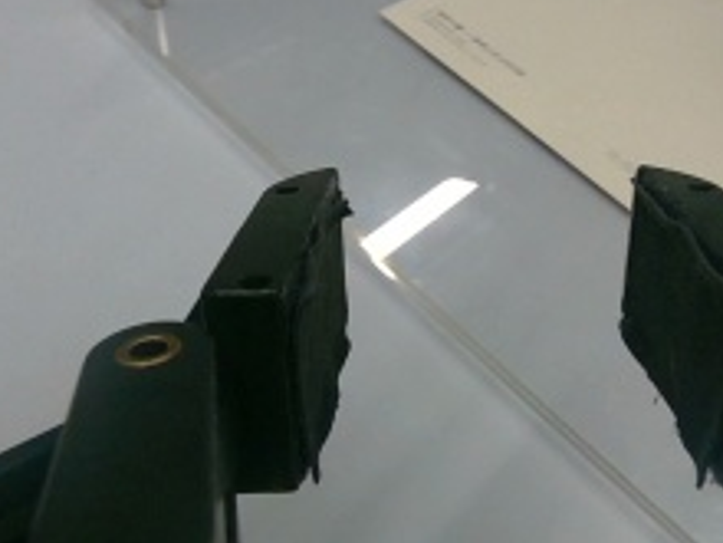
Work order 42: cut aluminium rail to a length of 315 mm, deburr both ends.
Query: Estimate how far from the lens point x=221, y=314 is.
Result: 3.2 inches
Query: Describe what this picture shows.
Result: Two dark gripper jaws are open above a pale surface with a clear, straight-edged sheet and a beige card with faint printing in the upper right.
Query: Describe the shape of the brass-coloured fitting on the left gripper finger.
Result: A round ring
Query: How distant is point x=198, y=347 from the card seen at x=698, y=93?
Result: 8.6 inches
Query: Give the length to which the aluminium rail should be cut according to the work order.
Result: The rail should be cut to 315 mm.
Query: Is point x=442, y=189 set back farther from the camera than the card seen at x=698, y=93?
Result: No
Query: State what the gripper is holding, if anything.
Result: The gripper is holding nothing; its jaws are open and empty.
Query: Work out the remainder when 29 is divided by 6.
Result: The remainder is 5.
